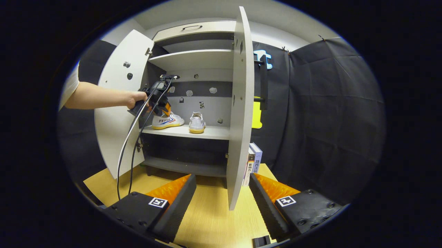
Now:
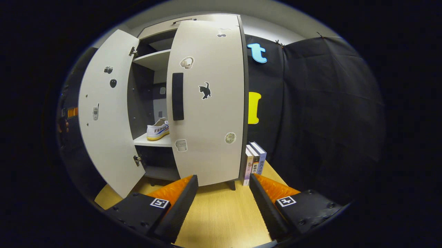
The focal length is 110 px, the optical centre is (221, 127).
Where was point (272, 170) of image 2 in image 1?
[271, 174]
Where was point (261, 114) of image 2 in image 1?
[265, 119]
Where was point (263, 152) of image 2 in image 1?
[259, 151]
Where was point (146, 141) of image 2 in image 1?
[151, 129]
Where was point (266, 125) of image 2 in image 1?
[269, 130]
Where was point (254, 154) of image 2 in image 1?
[250, 152]
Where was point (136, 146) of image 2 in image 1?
[140, 134]
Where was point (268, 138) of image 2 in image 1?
[271, 143]
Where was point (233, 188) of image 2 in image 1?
[226, 186]
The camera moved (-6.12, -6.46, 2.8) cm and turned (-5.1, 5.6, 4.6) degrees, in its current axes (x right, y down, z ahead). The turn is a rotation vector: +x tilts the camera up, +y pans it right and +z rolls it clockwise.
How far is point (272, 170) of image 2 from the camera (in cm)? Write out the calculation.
In image 1: (271, 174)
Lens distortion: too large to triangulate
Depth by eye: about 65.8 cm
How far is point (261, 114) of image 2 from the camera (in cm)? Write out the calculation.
In image 1: (265, 119)
Lens distortion: small
Without the rotation = (265, 119) rotated by (5.1, -5.6, -4.6) degrees = (252, 106)
Parallax in x = 252 - 261 = -9 px, too small to triangulate
Depth by eye: about 90.6 cm
